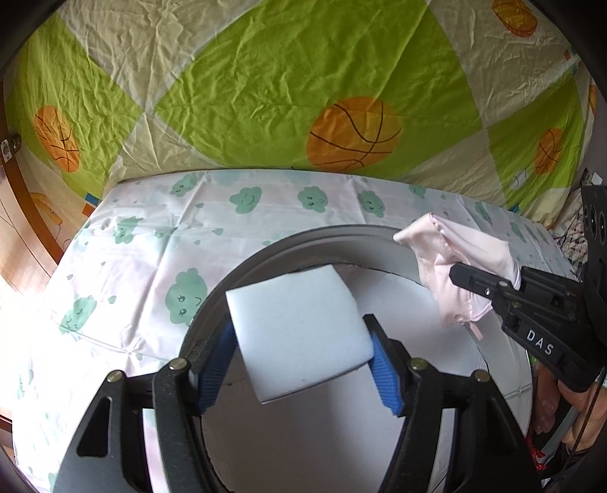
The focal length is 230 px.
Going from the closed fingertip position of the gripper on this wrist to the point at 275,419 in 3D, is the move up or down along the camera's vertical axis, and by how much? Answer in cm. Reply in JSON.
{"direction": "down", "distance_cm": 8.3}

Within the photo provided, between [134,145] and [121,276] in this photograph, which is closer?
[121,276]

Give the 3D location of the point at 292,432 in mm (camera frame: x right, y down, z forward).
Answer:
(-3, 126, 135)

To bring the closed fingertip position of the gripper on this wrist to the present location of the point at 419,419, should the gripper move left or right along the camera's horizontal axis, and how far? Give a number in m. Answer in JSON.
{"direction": "right", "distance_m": 0.035}

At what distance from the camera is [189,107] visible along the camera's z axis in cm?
25.0

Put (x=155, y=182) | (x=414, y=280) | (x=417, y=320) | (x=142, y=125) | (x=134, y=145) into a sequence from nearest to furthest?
(x=417, y=320) < (x=414, y=280) < (x=142, y=125) < (x=134, y=145) < (x=155, y=182)

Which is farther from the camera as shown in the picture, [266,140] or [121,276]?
[266,140]

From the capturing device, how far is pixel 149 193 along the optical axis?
0.324 metres

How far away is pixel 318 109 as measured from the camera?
271 millimetres

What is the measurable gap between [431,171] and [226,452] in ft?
1.670

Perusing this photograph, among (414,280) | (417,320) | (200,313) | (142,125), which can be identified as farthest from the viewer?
(142,125)

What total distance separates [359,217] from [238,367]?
24.6cm

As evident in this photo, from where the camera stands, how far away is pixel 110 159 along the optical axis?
28.5 cm

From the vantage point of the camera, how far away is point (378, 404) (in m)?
0.151

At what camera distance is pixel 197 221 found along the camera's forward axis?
0.930 ft

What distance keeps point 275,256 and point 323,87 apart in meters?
0.239

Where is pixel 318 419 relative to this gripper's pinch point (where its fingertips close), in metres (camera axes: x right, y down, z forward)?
(0.017, 0.084, 0.012)

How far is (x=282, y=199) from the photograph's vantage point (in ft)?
1.077

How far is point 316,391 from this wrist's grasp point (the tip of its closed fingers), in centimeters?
7.4

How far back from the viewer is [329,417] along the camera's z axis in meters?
0.144

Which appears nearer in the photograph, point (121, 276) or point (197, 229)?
point (121, 276)

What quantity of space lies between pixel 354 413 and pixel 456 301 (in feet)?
0.393

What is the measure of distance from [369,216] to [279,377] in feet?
0.920

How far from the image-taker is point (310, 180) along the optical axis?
360 millimetres

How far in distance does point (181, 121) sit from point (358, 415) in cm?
40.7

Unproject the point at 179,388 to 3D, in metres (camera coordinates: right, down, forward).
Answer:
(-0.040, 0.043, 0.062)

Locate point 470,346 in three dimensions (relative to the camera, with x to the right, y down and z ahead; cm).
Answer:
(18.0, 9.0, 17.8)
